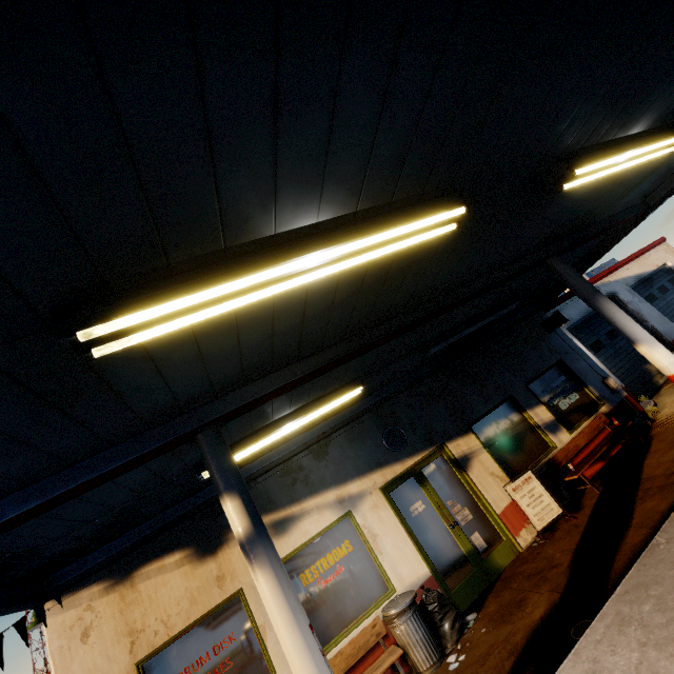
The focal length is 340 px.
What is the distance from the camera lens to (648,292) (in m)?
14.0

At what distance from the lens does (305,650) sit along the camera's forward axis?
276 centimetres

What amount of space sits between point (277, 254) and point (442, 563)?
7.15 metres

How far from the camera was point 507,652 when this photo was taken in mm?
4594

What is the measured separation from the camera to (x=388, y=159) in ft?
7.23

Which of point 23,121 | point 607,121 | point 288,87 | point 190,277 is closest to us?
point 23,121

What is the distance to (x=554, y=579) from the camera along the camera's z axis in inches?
213

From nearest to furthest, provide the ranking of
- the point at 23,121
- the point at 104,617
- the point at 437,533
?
the point at 23,121
the point at 104,617
the point at 437,533

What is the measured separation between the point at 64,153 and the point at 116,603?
7049 mm

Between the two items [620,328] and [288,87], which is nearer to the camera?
[288,87]

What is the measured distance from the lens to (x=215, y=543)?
612 centimetres

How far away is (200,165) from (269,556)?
10.4 ft

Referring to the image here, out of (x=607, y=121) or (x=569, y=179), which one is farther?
(x=569, y=179)

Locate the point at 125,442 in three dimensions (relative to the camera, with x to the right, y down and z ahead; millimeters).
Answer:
(-2017, 1011, 3219)

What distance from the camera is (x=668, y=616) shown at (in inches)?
131

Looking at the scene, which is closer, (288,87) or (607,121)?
(288,87)

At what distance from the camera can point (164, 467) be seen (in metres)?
4.36

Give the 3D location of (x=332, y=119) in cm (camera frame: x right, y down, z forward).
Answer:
(-2, -113, 176)

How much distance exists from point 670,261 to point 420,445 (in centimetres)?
1612

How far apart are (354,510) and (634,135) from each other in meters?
7.36

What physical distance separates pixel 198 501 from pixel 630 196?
10125mm

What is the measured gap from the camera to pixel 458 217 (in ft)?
11.1

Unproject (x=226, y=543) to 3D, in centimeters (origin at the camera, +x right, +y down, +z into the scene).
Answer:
(-201, 378, 615)
